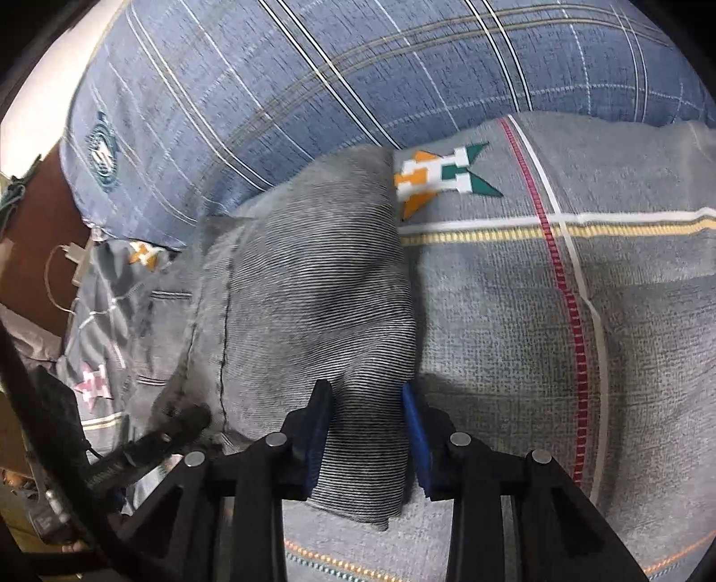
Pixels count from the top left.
Q: Give me the range from the camera to pixel <356, 370>.
A: around 0.113 m
Q: Give me the range from the camera to pixel <564, 238>.
A: around 0.112 m
Q: Give me the range from the camera to pixel <219, 407>.
A: around 0.149 m
Q: Give me the range from the camera to pixel <323, 410>.
A: around 0.097 m
